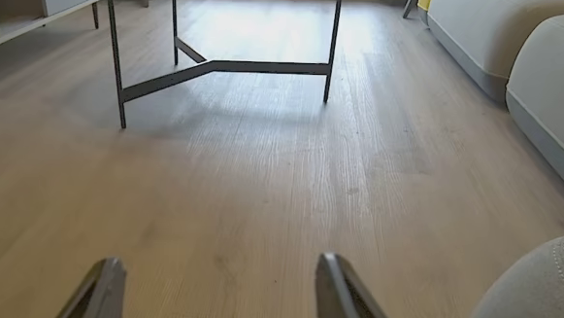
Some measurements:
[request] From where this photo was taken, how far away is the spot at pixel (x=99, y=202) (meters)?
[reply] Looks like 1.060m.
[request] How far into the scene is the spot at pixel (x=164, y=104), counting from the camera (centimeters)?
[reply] Depth: 161.3cm.
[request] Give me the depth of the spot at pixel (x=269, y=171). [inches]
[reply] 48.9in from the camera.
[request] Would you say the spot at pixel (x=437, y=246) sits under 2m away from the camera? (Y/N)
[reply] Y
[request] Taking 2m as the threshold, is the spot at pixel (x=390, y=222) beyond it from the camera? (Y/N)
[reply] N
